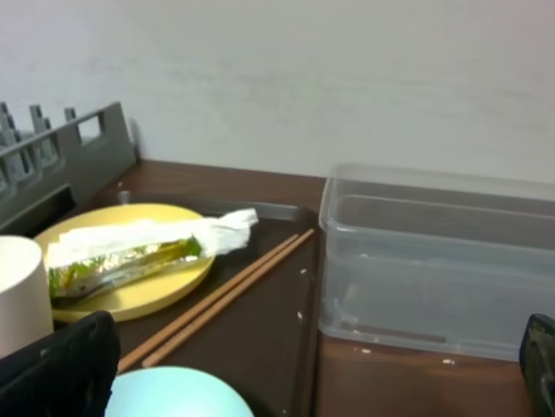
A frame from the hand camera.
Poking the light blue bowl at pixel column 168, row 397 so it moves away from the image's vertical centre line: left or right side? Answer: right
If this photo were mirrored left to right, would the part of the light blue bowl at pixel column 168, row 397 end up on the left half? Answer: no
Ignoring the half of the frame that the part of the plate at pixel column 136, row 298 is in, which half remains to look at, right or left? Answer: right
